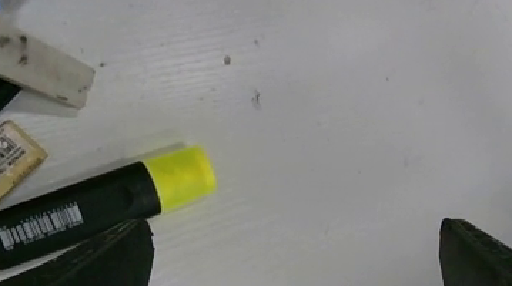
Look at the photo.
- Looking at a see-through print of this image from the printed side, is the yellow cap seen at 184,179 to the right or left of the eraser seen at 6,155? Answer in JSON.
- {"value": "right"}
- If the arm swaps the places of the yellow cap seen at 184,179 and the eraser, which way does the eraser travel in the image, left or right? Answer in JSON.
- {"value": "right"}
